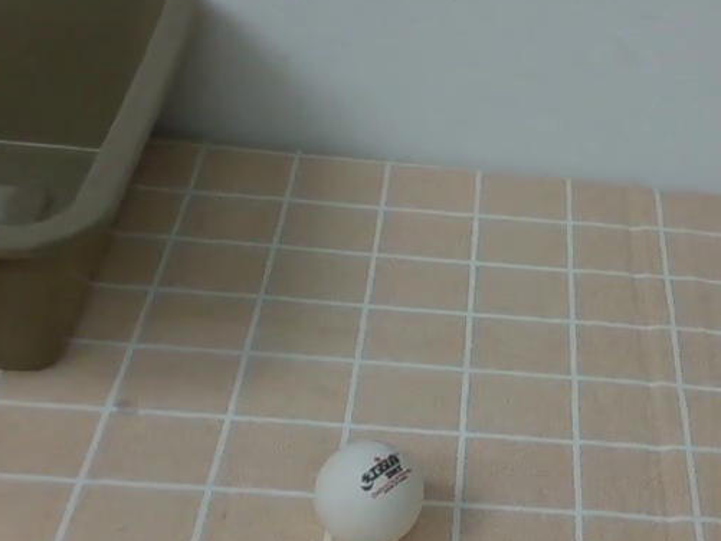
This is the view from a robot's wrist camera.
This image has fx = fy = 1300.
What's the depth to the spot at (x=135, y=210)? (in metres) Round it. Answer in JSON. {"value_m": 0.66}
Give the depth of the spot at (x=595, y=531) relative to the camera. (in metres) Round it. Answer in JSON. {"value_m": 0.50}
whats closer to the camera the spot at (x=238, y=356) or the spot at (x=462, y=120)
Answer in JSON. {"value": "spot at (x=238, y=356)"}
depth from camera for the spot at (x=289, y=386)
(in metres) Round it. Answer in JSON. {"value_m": 0.56}
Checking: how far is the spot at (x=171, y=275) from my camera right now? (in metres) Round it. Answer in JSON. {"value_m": 0.62}
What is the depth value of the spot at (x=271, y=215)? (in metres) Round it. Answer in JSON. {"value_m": 0.66}
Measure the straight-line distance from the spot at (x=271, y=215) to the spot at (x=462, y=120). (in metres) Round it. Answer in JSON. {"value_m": 0.11}
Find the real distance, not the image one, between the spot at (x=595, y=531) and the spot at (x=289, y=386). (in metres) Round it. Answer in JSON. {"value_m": 0.15}
